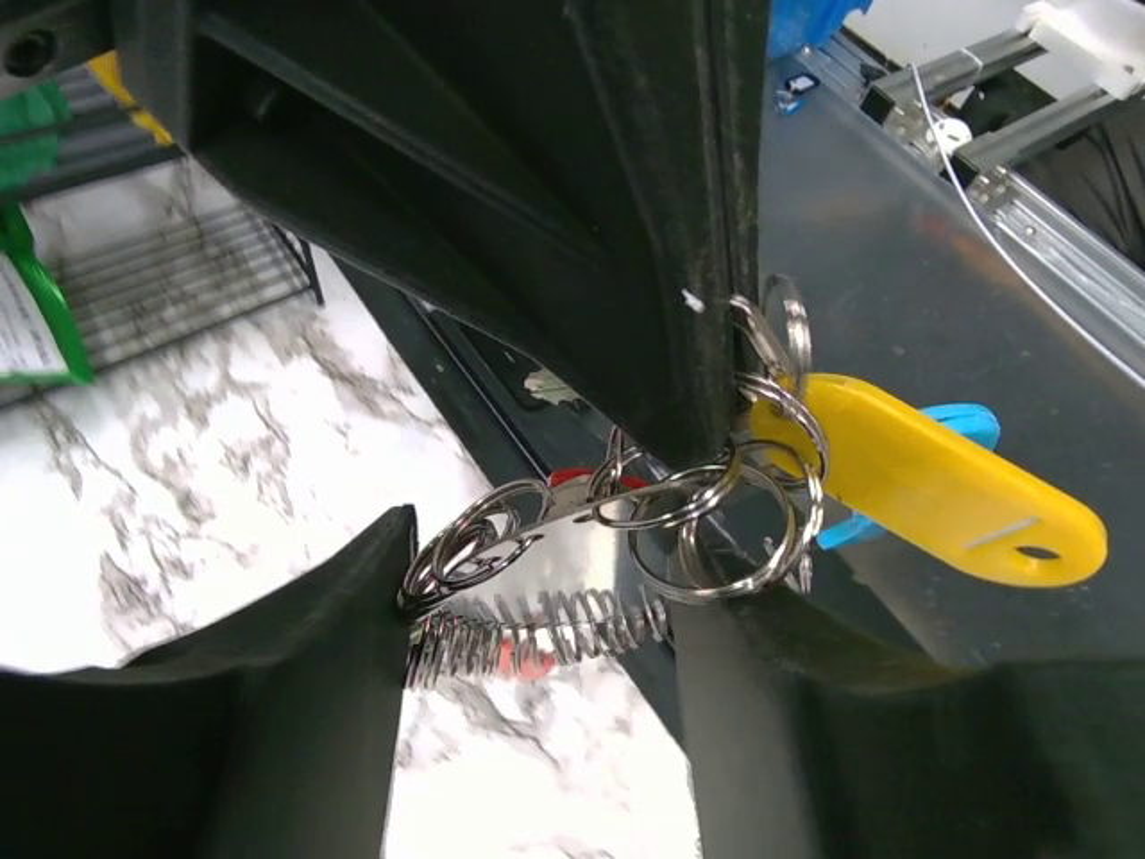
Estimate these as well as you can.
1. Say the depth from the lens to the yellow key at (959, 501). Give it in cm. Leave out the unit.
9.3
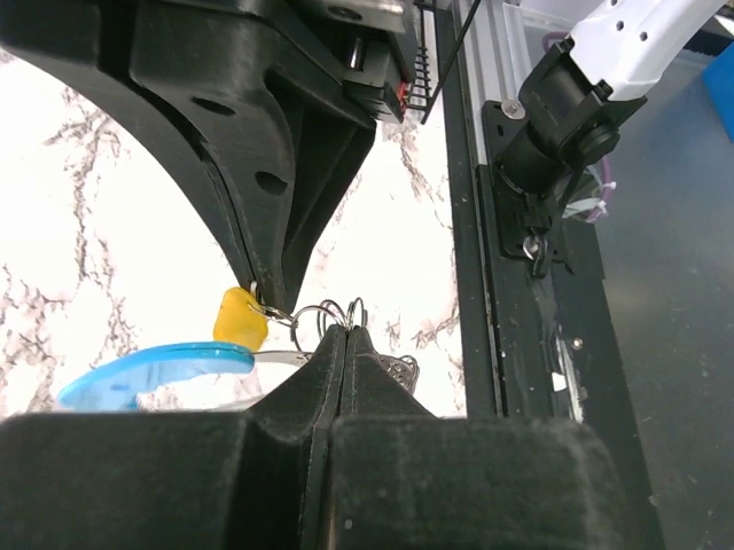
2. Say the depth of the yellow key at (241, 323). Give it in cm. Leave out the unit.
15.8
